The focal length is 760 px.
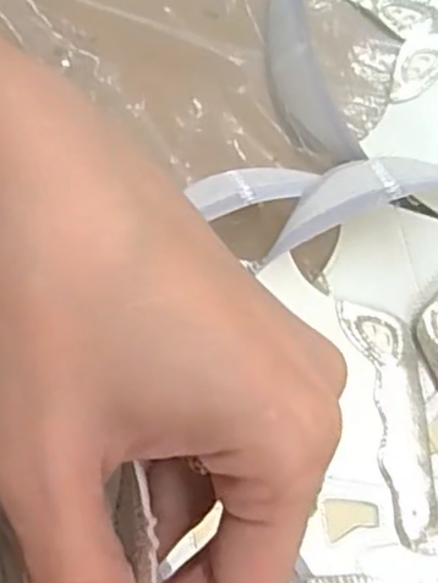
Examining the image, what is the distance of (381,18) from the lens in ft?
1.193

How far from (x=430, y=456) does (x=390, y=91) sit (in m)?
0.172

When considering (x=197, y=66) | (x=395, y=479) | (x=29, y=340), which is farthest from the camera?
(x=197, y=66)

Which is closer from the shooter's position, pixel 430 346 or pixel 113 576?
pixel 113 576

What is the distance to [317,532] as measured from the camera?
309mm

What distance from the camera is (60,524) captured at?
0.524ft

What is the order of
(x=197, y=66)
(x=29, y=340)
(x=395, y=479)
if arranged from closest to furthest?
(x=29, y=340)
(x=395, y=479)
(x=197, y=66)

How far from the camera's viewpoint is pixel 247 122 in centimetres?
36.0

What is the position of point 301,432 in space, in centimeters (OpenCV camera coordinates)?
(1.6, 2.7, 15.1)

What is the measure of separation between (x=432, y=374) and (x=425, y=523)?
0.061 m

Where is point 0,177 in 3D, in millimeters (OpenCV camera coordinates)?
(-44, -24, 159)

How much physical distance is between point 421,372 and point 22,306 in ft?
0.727

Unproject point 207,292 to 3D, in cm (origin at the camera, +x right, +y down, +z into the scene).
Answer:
(-0.2, 0.0, 15.9)

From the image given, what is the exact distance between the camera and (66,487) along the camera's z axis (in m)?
0.158

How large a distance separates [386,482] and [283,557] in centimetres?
16.1

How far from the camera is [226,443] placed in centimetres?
15.2

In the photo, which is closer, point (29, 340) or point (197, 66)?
point (29, 340)

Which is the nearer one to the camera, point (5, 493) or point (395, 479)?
point (5, 493)

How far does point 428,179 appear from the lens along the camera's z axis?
0.312 m

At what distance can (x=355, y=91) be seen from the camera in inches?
14.28

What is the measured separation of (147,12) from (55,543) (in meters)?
0.289

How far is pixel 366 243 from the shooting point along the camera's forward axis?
341mm

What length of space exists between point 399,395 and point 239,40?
0.185m
